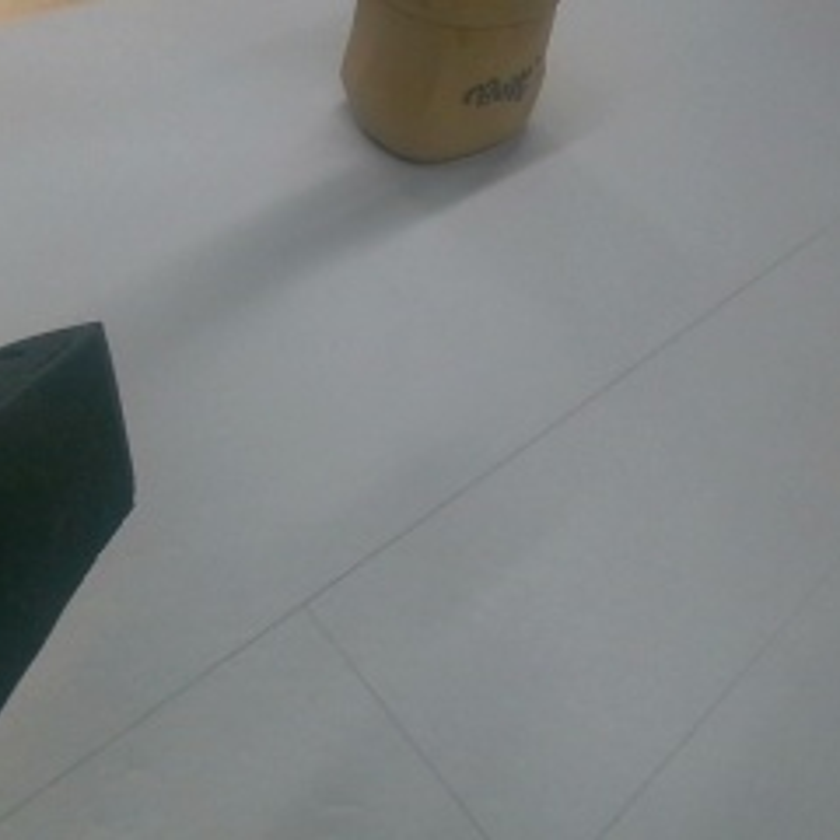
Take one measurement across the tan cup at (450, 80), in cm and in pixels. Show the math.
Physical size ≈ 8.0 cm
Edges: (344, 80), (540, 80)
Apparent size = 540 - 344 = 196 px
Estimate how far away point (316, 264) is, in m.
0.278
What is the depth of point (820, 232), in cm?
33.3
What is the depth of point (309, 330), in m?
0.260
